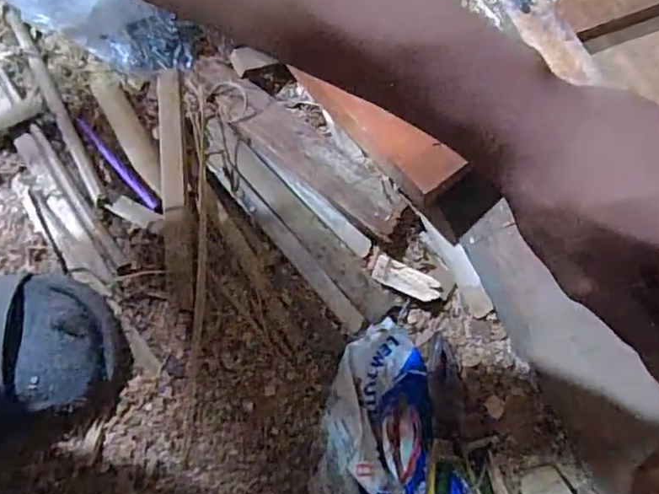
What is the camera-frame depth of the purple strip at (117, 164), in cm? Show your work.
Opposite edges: (76, 117), (159, 210)
Actual size across the view: about 10.9 cm
Size in pixels = sqrt((159 - 76)^2 + (210 - 117)^2) = 125 px
Focal length: about 550 px
Depth = focal length * actual size / size in pixels = 550 * 10.9 / 125 = 48.0 cm
